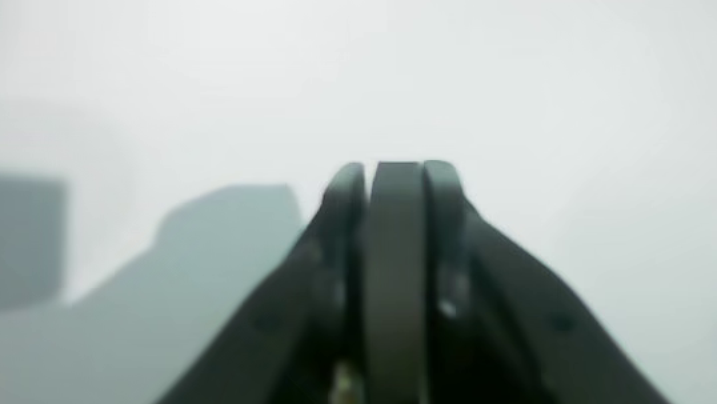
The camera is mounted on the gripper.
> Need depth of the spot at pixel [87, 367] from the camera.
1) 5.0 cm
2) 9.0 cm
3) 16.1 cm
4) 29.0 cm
3
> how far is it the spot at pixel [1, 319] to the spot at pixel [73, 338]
1.4 cm
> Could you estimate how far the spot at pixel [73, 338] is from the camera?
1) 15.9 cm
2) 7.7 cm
1
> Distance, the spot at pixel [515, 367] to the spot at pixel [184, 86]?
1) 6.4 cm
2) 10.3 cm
2
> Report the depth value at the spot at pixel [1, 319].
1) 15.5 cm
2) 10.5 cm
1
